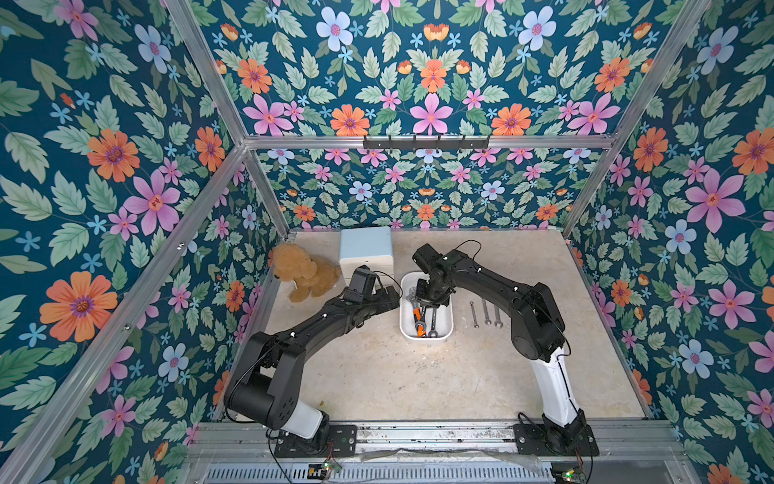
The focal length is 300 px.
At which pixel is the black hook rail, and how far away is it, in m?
(439, 144), 0.940 m
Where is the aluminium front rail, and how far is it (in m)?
(209, 452), 0.740 m
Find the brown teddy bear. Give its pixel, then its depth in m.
(310, 275), 0.922 m
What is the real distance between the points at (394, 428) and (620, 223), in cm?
93.6
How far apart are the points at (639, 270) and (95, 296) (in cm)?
130.8
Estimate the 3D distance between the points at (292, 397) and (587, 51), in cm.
104.7
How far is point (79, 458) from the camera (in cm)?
50.5
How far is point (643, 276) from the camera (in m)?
0.874
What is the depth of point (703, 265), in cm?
69.2
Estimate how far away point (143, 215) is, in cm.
62.9
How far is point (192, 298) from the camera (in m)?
0.775
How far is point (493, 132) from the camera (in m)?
0.947
